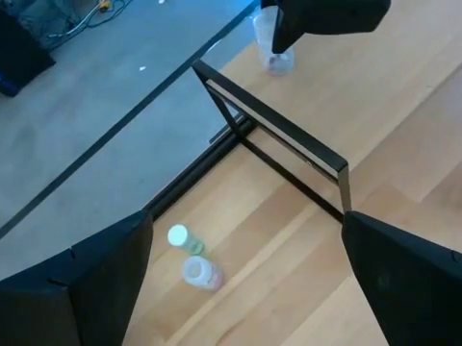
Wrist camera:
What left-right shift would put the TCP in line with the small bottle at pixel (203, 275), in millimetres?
Left 28 mm
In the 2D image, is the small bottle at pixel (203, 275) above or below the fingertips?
Below
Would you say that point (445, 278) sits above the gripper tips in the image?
No
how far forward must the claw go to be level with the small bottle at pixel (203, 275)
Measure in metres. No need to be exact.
0.20 m
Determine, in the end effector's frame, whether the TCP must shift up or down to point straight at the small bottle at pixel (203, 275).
Down
